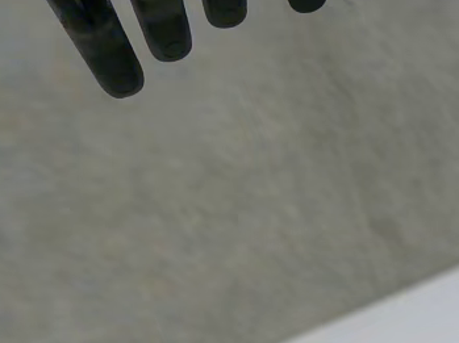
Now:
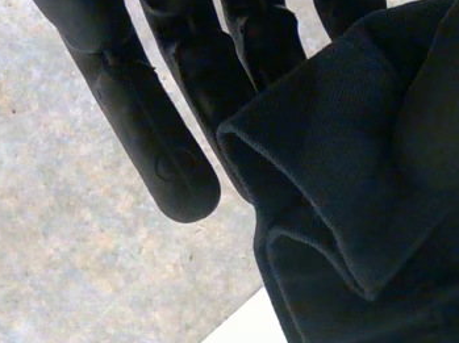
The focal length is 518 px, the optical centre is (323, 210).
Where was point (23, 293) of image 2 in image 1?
[75, 273]
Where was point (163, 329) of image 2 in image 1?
out of view
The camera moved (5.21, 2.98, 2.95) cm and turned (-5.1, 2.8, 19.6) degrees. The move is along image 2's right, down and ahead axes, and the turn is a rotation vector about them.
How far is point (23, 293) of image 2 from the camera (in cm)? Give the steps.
Same point in image 1: (75, 273)
Lens distortion: small
With the camera's turn undone = (75, 273) rotated by (5.1, -2.8, -19.6) degrees = (76, 313)
Disparity in x = 76 − 23 = 53 px
Pixels from centre = 76 − 323 = -247 px
Depth = (focal length × move right − pixels from centre × move ahead) / disparity = (518 × 5.21 − (-247) × 2.95) / 53 = (2698.78 − (-728.65)) / 53 = 3427.43 / 53 = 64.7 cm
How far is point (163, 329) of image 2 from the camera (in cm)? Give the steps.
Same point in image 1: out of view, so can't triangulate
Depth by eye ≈ 69.8 cm
